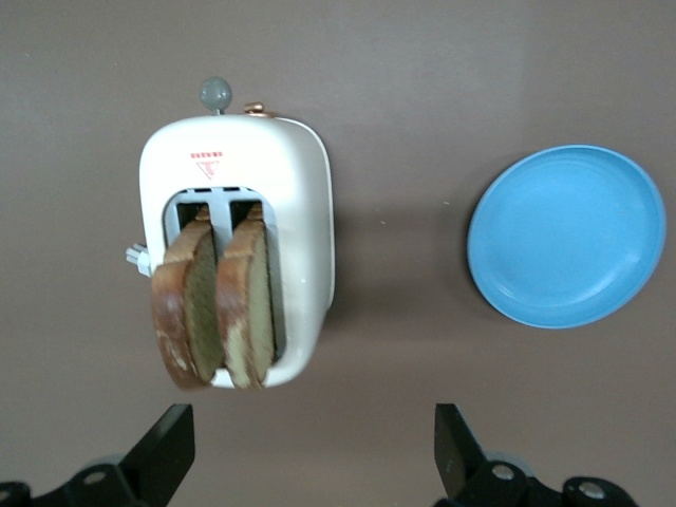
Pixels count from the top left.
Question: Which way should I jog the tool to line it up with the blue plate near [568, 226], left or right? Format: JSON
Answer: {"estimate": "right"}

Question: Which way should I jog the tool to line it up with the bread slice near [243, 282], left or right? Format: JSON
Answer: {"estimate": "left"}

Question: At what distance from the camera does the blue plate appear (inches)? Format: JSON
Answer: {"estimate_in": 17.3}

